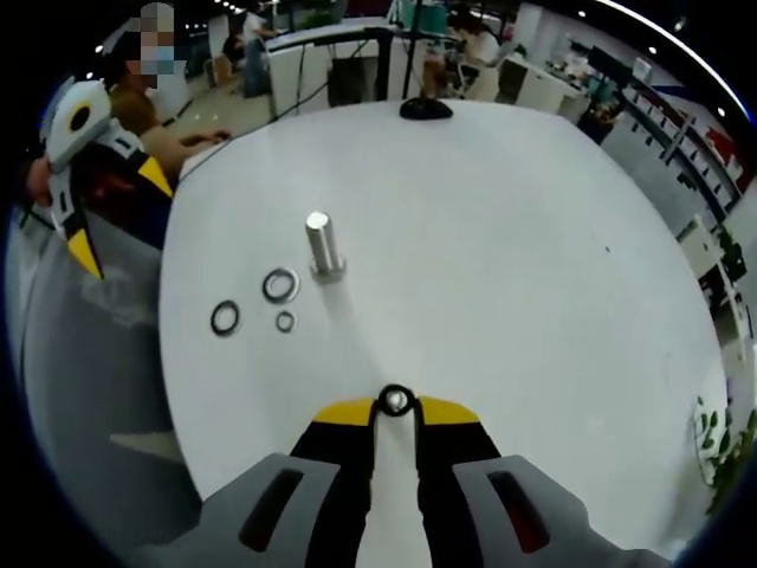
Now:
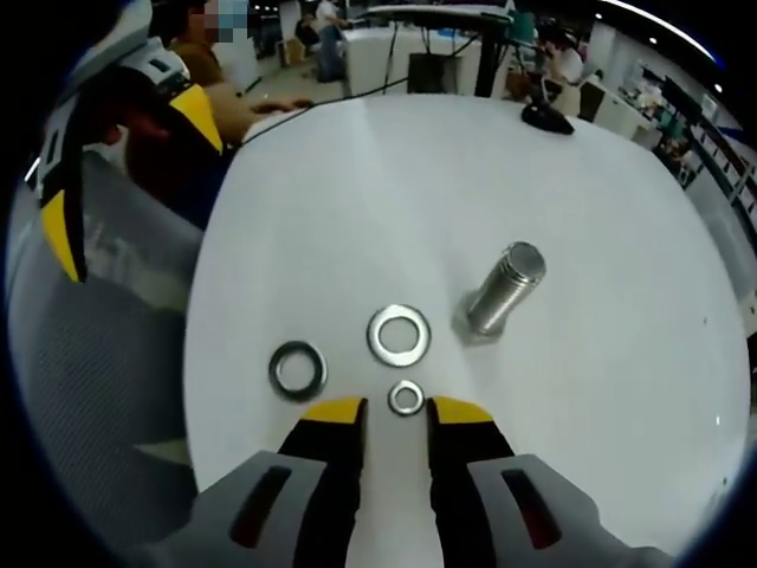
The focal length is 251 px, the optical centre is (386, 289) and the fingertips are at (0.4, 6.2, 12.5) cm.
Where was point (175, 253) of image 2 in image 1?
[143, 271]
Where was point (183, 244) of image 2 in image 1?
[148, 263]
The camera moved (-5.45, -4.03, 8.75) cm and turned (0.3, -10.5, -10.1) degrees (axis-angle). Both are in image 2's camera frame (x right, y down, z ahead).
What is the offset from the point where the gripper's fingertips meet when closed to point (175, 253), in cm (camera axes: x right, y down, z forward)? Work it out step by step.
Match in image 1: (143, 271)
Lens distortion: too large to triangulate
Depth by eye: about 16.2 cm
Right of the camera: about -18.6 cm
Down from the camera: about -3.1 cm
Offset = (right, down, depth) - fingertips = (-18.6, -3.1, 16.2) - (0.4, 6.2, 12.5) = (-19.0, -9.3, 3.7) cm
Would closing now pinch that exact spot? no
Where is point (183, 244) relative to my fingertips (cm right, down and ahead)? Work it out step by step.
Match in image 1: (148, 263)
Lens distortion: too large to triangulate
Depth by eye: about 17.1 cm
Right of the camera: about -18.4 cm
Down from the camera: about -4.1 cm
Offset = (right, down, depth) - fingertips = (-18.4, -4.1, 17.1) - (0.4, 6.2, 12.5) = (-18.8, -10.3, 4.6) cm
Would closing now pinch that exact spot? no
